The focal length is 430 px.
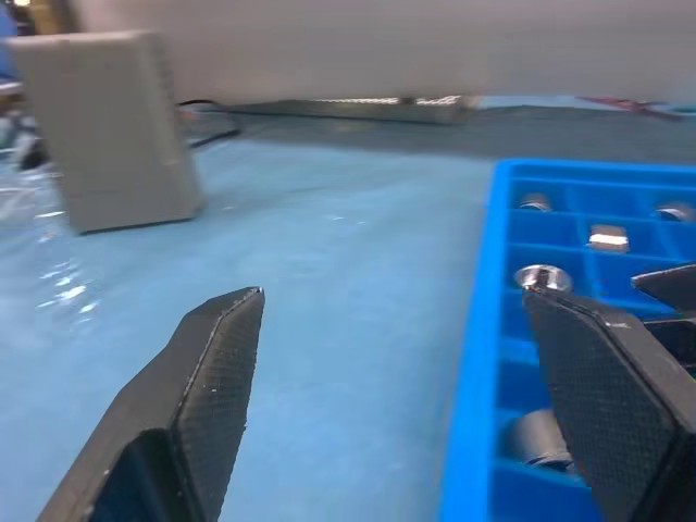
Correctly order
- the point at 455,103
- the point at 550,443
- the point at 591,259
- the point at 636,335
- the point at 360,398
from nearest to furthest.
the point at 636,335
the point at 550,443
the point at 360,398
the point at 591,259
the point at 455,103

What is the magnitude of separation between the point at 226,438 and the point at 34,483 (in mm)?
184

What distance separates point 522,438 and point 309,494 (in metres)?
0.090

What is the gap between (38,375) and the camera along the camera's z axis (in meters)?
0.252

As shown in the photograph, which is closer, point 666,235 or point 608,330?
point 608,330

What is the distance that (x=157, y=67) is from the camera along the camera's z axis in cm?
39.3

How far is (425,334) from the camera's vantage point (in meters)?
0.260

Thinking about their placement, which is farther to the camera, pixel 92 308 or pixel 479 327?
pixel 92 308

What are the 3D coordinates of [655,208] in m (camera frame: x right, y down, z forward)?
(0.233, -0.043, 0.316)

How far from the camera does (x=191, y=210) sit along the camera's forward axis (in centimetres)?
43.4

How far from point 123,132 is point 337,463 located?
36.3 cm

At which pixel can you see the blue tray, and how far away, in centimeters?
(479, 360), 15.7 centimeters

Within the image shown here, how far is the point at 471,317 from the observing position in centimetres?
18.1

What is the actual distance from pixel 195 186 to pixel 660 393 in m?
0.450

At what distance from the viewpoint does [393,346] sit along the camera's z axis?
0.252 meters

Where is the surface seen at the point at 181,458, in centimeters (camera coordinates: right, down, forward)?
(-2.4, 2.8, 6.1)

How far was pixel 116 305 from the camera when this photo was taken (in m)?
0.308

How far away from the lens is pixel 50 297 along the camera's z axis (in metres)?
0.323
